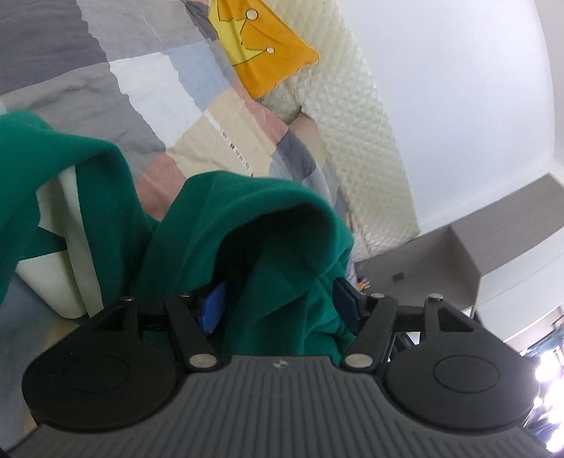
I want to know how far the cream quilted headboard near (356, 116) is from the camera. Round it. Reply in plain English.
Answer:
From the viewpoint of this photo, the cream quilted headboard near (356, 116) is 113 cm away.
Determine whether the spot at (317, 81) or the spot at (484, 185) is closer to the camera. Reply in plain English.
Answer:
Of the spot at (317, 81) and the spot at (484, 185), nearest the camera position is the spot at (317, 81).
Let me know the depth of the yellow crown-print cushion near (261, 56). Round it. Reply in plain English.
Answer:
Along the camera's viewing axis, the yellow crown-print cushion near (261, 56) is 80 cm out.
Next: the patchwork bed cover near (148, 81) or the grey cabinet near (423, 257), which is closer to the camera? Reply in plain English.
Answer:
Between the patchwork bed cover near (148, 81) and the grey cabinet near (423, 257), the lens is nearest to the patchwork bed cover.
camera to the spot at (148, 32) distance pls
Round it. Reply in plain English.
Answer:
The spot at (148, 32) sits 35 cm from the camera.
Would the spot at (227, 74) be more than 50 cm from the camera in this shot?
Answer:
yep
